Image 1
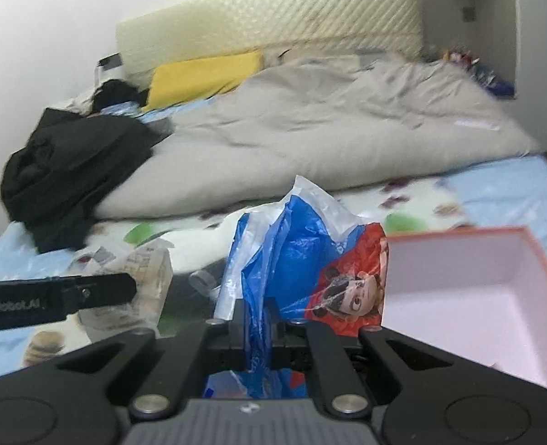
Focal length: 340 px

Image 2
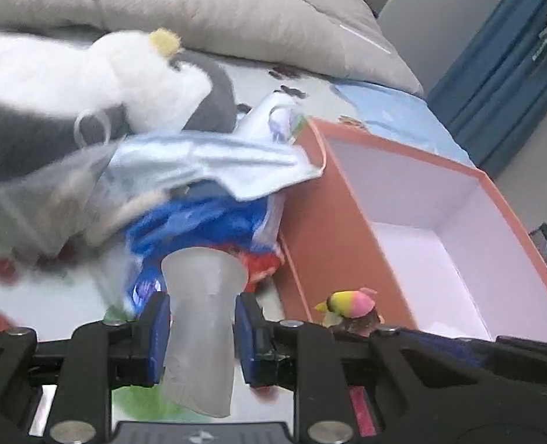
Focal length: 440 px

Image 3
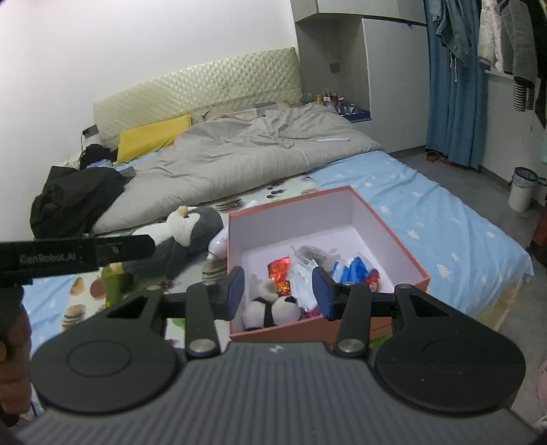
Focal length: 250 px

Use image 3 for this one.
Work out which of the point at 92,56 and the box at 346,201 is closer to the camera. box at 346,201
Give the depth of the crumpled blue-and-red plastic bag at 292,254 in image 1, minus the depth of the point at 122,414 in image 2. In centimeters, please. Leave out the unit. -10.3
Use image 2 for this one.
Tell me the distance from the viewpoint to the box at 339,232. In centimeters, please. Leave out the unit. 33.5
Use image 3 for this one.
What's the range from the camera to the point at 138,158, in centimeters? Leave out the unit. 161.4
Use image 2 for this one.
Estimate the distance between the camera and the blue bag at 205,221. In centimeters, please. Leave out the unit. 32.2
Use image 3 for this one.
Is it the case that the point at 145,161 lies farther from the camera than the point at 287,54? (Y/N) N
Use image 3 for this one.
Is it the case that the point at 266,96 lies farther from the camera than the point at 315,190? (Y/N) Y
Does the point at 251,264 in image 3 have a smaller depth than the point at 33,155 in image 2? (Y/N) N
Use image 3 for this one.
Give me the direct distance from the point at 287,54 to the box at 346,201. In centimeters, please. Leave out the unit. 179.8
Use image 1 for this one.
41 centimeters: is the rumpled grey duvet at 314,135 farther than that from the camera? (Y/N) Y
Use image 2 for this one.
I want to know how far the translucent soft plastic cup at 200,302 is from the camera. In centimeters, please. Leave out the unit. 15.2
